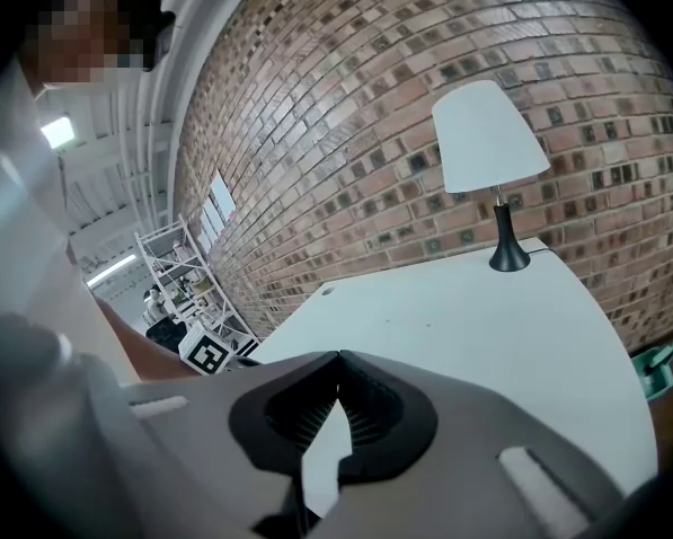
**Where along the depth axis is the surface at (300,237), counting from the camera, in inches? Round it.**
It's roughly 30 in from the lens.

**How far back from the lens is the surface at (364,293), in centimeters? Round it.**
53 cm or so.

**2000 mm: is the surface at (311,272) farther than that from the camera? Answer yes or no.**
No.

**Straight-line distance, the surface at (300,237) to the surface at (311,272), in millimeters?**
approx 185 mm

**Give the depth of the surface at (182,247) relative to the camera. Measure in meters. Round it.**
It's roughly 1.72 m from the lens.

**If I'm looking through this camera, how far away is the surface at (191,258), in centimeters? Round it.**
Looks like 174 cm.

